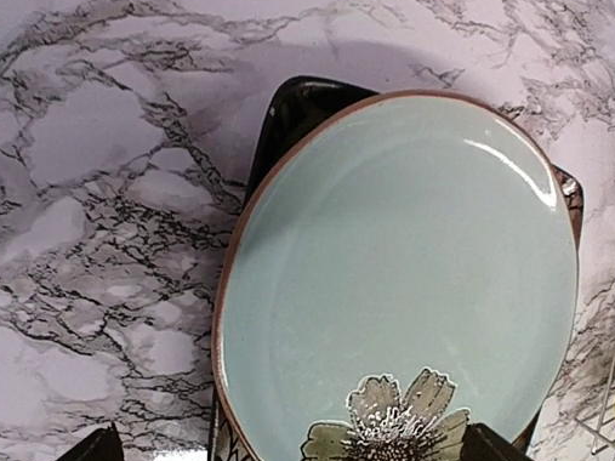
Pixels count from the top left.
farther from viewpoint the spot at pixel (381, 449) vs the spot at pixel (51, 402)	spot at pixel (381, 449)
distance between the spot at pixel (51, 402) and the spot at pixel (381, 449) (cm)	15.5
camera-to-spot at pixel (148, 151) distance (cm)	15.6
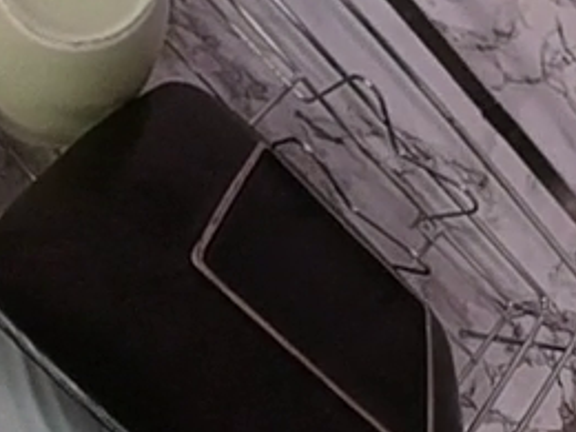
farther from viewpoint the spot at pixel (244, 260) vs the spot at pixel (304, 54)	spot at pixel (304, 54)
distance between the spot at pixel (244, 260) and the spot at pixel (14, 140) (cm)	16.5
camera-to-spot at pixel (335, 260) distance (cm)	28.1
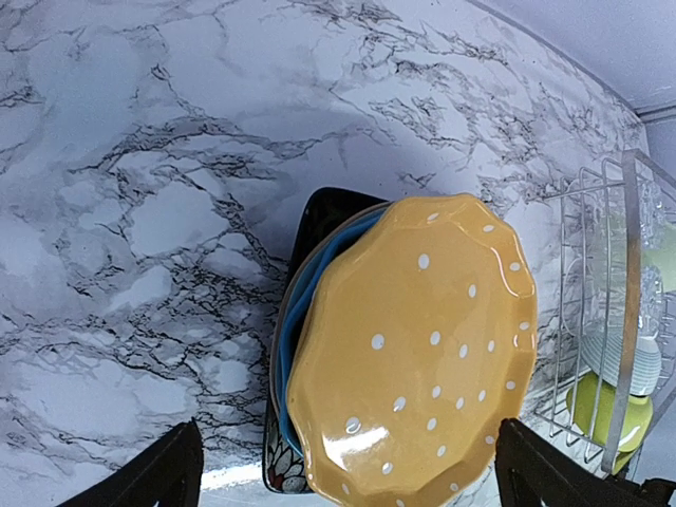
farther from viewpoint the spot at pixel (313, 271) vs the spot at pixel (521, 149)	spot at pixel (521, 149)
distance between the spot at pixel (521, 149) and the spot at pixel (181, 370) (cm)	35.1
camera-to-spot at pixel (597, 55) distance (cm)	39.6
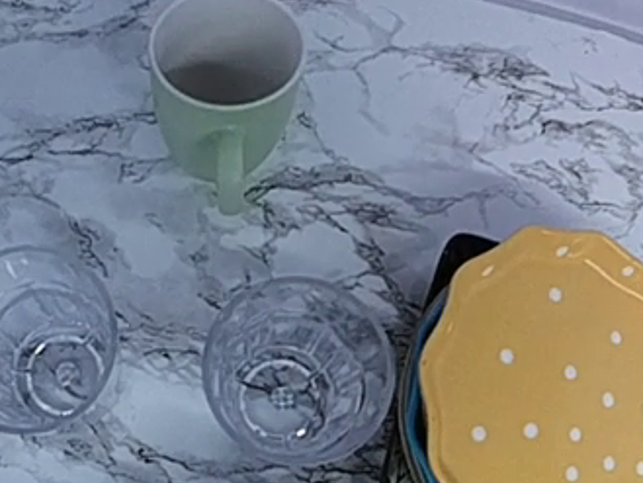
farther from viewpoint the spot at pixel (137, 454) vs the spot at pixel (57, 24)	spot at pixel (57, 24)
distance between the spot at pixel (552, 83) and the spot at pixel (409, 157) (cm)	14.8
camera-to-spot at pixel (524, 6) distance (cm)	51.7
